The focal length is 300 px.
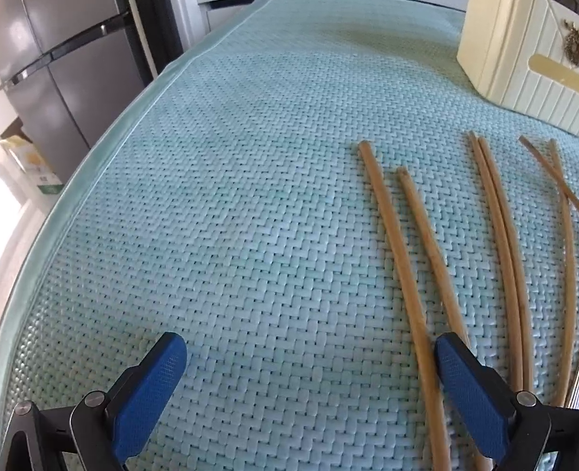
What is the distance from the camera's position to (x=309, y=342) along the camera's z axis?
0.110 m

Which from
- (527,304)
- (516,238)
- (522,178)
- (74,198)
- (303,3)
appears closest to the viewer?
(527,304)

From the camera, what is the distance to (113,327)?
0.118m

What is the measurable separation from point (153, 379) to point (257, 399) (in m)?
0.039

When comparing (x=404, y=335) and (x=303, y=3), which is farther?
(x=303, y=3)

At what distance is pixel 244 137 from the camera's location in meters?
0.186

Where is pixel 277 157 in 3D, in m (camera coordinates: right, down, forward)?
(-0.008, -0.046, 0.171)

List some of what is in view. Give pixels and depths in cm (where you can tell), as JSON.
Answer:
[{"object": "cream utensil holder", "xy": [545, 68]}, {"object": "teal mat", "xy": [224, 231], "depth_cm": 14.4}]

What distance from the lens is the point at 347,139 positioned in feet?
0.585

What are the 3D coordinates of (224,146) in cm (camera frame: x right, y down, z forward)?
(-4.2, -5.8, 18.4)

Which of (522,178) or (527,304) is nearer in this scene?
(527,304)

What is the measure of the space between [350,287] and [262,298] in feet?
0.123

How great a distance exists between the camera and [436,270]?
11.8 centimetres

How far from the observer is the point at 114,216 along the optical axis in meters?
0.160

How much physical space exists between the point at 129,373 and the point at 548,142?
312mm

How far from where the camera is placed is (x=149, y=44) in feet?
1.903

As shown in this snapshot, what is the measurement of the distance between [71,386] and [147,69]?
32.09 inches

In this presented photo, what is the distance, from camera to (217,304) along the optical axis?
12.2cm
